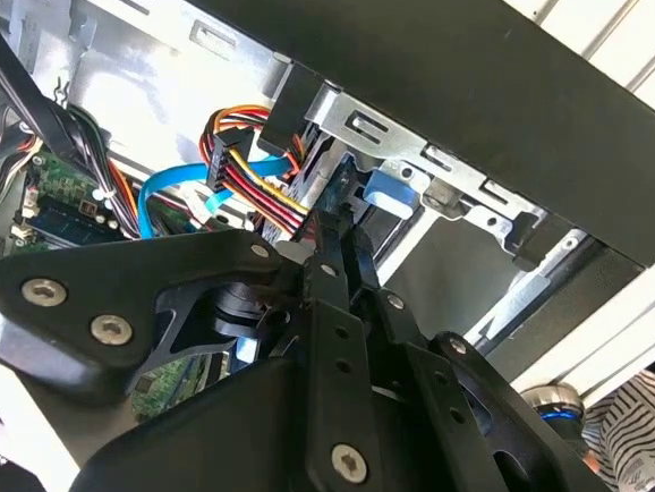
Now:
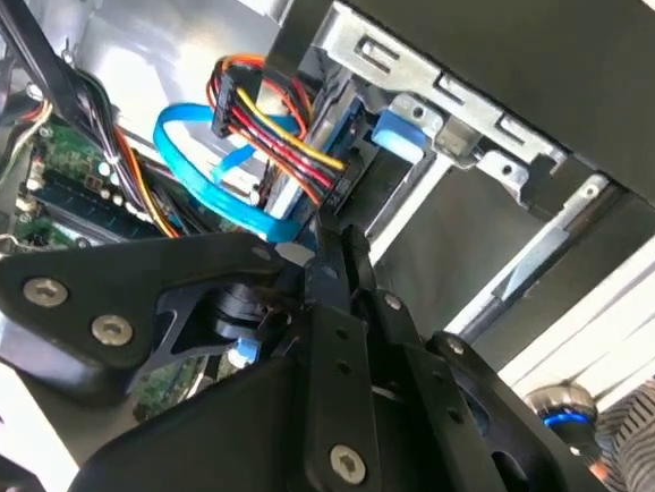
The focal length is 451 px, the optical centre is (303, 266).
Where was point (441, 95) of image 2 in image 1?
[428, 162]
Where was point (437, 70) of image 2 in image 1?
[424, 141]
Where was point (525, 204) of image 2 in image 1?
[510, 251]
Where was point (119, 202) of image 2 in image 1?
[114, 226]
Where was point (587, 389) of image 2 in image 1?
[574, 387]
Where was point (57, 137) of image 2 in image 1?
[50, 164]
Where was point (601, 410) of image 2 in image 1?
[587, 407]
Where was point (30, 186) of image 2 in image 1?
[25, 214]
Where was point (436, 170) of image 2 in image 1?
[425, 221]
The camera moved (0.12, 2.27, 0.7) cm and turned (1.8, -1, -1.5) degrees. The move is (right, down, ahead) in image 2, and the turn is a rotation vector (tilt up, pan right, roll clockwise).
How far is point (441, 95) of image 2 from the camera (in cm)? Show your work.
Same point in image 1: (428, 162)
Lens distortion: small
Corrected for the turn = (428, 162) rotated by (-1.8, 1, 1.5) degrees = (438, 180)
Shift in y = 180 - 95 = 85 px
Pixels from centre = 180 - 266 = -86 px
Depth = (focal length * move down - pixels from centre * move ahead) / shift = (451 * 2.27 - (-86) * 0.7) / 85 = (1023.77 - (-60.2)) / 85 = 1083.97 / 85 = 12.8 cm
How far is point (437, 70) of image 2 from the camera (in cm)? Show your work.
Same point in image 1: (424, 141)
Lens distortion: small
Corrected for the turn = (424, 141) rotated by (-1.8, 1, 1.5) degrees = (435, 159)
Shift in y = 159 - 70 = 89 px
Pixels from centre = 159 - 266 = -107 px
Depth = (focal length * move down - pixels from centre * move ahead) / shift = (451 * 2.27 - (-107) * 0.7) / 89 = (1023.77 - (-74.9)) / 89 = 1098.67 / 89 = 12.3 cm
